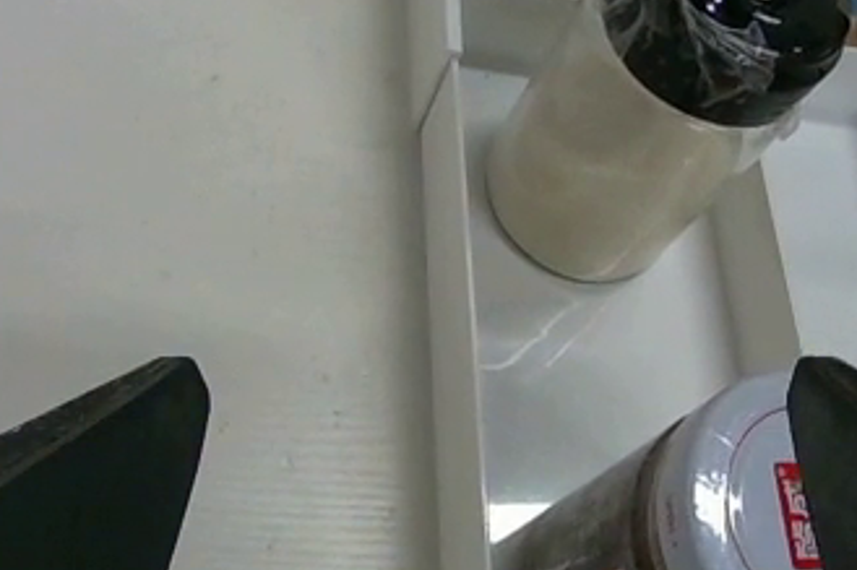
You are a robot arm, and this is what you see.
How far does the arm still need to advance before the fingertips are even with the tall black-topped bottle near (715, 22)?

Approx. 101 mm.

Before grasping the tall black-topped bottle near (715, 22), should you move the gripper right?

Yes

